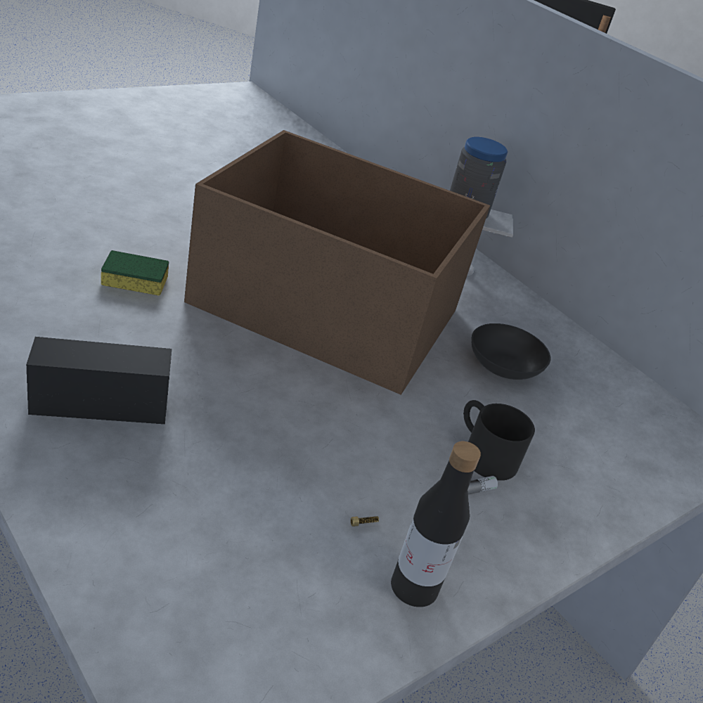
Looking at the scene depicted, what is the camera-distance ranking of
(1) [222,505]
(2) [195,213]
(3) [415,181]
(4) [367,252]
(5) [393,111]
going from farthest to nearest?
1. (5) [393,111]
2. (3) [415,181]
3. (2) [195,213]
4. (4) [367,252]
5. (1) [222,505]

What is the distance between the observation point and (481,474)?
3.945ft

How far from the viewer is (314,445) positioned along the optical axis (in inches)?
46.65

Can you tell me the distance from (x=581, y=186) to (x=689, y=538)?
0.669 m

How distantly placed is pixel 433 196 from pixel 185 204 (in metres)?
0.527

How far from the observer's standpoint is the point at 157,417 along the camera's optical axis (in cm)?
114.9

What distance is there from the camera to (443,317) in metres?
1.433

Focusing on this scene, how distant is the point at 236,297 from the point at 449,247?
39.8cm

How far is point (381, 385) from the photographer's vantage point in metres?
1.323

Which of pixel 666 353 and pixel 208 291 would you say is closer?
pixel 208 291

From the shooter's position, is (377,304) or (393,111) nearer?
(377,304)

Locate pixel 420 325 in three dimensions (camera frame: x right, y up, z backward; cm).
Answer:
(10.2, 3.8, -123.9)

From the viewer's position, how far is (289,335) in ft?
4.418

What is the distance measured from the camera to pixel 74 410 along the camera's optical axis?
3.693 ft

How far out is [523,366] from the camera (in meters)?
1.441

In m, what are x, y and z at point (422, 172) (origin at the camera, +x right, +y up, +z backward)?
(0.158, 0.397, -1.844)

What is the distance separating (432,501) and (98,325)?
655 mm
